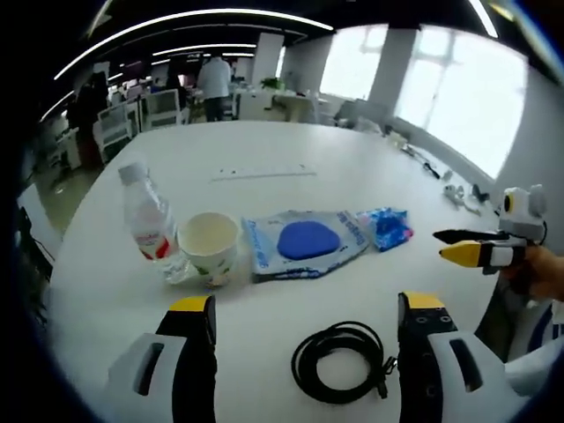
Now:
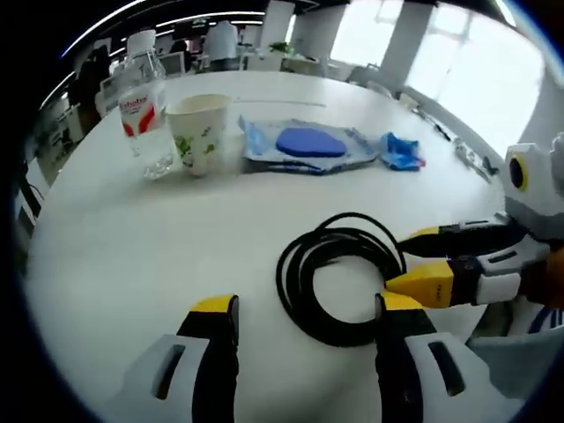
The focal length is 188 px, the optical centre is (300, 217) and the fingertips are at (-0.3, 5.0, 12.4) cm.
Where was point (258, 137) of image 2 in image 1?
[262, 240]
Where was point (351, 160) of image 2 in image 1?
[344, 257]
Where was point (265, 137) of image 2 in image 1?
[268, 240]
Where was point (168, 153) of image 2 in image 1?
[184, 263]
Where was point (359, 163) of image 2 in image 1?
[352, 257]
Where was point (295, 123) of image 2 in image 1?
[293, 215]
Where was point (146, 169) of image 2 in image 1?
[163, 272]
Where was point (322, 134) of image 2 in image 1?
[318, 226]
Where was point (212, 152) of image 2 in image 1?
[227, 272]
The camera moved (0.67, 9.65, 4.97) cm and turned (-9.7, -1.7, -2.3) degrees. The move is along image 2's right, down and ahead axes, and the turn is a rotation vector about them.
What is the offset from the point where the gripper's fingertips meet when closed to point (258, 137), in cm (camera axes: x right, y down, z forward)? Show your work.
Match in image 1: (262, 240)
Lens distortion: too large to triangulate
Estimated depth ~ 24.0 cm
Right of the camera ~ -5.8 cm
Down from the camera ~ -11.3 cm
Offset = (right, down, depth) - fingertips = (-5.8, -11.3, 24.0) - (-0.3, 5.0, 12.4) = (-5.5, -16.3, 11.6) cm
Is that point where the fingertips would close? no
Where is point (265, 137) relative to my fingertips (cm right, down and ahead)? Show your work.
Match in image 1: (268, 240)
Lens distortion: too large to triangulate
Estimated depth ~ 24.4 cm
Right of the camera ~ -4.9 cm
Down from the camera ~ -11.2 cm
Offset = (right, down, depth) - fingertips = (-4.9, -11.2, 24.4) - (-0.3, 5.0, 12.4) = (-4.6, -16.2, 12.0) cm
Is that point where the fingertips would close? no
